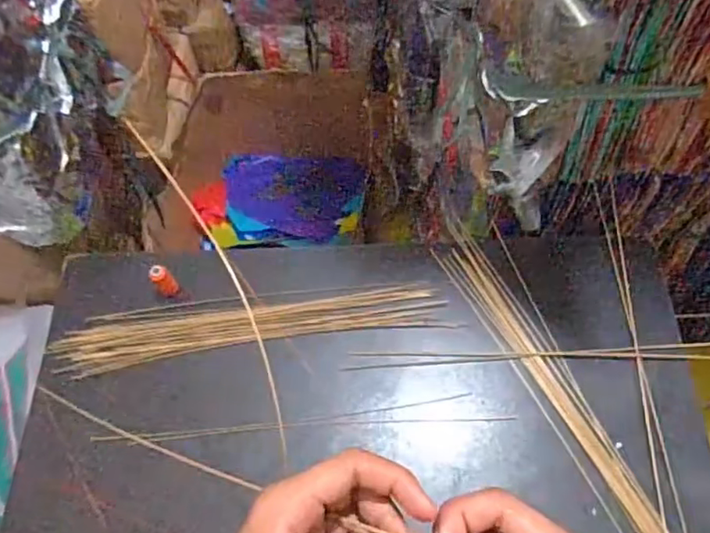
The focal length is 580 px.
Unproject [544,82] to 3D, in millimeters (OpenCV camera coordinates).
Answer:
(232, -225, 711)

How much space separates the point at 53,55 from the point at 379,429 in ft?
2.21

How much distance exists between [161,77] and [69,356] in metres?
0.92

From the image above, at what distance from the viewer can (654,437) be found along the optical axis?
2.163 feet

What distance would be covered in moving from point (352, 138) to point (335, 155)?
0.06 meters

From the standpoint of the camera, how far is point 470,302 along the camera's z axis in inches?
29.19

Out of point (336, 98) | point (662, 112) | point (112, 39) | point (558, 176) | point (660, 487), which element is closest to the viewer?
point (660, 487)

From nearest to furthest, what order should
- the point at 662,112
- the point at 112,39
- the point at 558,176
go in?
the point at 662,112 → the point at 558,176 → the point at 112,39

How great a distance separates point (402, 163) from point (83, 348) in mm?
1011

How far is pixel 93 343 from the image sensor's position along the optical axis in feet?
2.38

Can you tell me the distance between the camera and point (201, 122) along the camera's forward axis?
1411 millimetres

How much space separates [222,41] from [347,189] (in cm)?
56.0

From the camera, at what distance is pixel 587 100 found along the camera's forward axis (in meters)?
0.73

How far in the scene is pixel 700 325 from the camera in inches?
56.55

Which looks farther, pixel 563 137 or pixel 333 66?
pixel 333 66

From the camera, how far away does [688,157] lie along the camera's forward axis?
2.720 feet

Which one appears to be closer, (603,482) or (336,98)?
(603,482)

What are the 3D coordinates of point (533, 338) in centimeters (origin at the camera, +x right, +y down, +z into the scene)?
(21.9, 8.8, 71.3)

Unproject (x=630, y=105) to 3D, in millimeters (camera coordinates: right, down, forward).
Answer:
(353, -205, 743)

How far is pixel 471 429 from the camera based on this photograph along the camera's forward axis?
2.236 ft

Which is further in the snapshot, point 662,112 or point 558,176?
point 558,176

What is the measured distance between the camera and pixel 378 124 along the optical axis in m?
1.52

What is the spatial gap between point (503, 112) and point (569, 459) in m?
0.43
